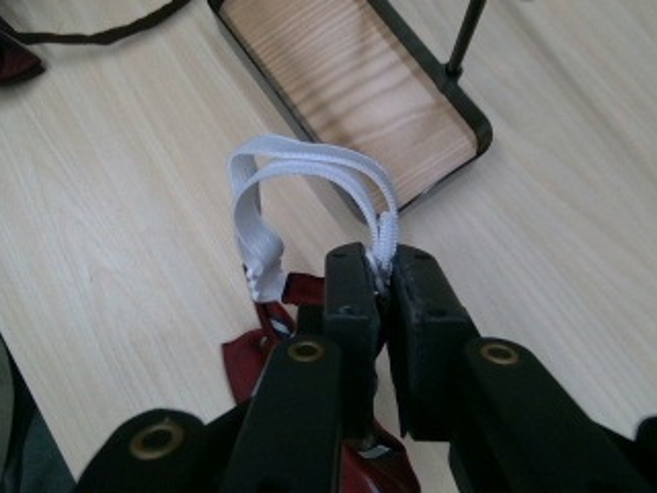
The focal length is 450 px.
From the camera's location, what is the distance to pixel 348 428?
0.078 metres

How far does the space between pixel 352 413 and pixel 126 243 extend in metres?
0.257

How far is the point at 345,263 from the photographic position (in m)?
0.101

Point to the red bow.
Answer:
[267,344]

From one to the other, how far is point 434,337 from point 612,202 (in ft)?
0.935

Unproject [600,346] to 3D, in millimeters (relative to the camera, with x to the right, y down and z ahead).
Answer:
(172, 63, 280)

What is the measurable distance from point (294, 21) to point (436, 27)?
0.334ft

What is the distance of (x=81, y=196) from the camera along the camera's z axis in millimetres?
300

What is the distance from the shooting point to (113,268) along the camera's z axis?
0.290 m

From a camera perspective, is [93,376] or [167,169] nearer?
[93,376]

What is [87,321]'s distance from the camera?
0.284 meters

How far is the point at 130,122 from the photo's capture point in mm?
309

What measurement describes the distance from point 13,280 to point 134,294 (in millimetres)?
80

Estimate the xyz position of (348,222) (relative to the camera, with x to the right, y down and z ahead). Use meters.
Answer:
(0.013, -0.016, 0.296)

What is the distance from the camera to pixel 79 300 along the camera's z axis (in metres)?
0.286

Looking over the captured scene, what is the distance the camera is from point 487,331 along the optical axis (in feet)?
0.926

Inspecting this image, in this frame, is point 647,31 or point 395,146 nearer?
point 395,146

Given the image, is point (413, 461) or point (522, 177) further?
point (522, 177)
